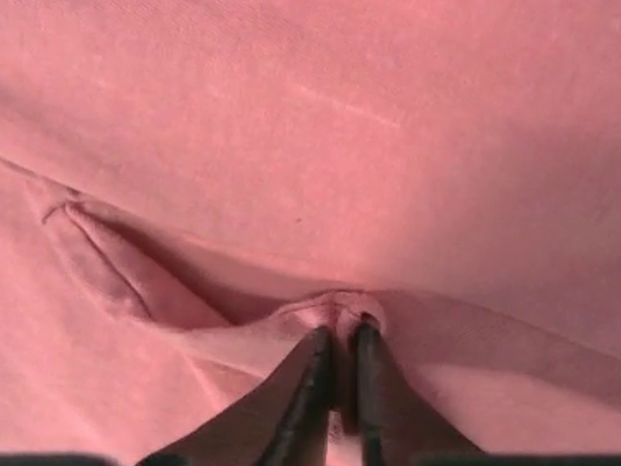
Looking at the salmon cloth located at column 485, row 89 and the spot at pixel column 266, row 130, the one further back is the spot at pixel column 266, row 130.
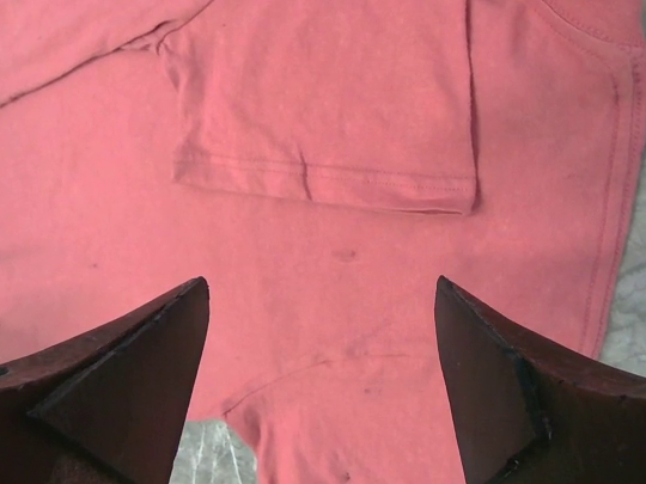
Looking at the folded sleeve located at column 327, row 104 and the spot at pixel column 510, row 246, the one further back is the folded sleeve located at column 327, row 104.
